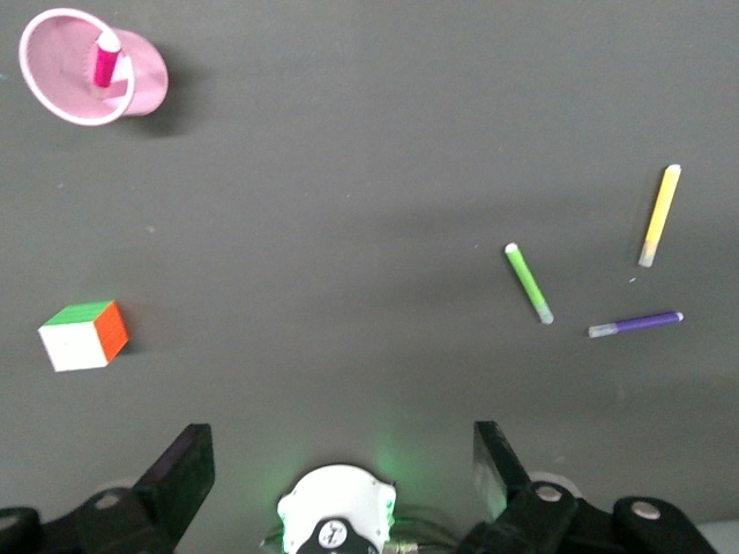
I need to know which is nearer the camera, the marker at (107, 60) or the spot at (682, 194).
marker at (107, 60)
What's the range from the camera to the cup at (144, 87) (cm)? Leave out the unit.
42
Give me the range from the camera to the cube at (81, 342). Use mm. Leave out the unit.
512
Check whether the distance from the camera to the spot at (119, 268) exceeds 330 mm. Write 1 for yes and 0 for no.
1
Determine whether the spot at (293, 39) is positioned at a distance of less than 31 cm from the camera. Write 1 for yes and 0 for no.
0
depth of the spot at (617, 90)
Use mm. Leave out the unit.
510
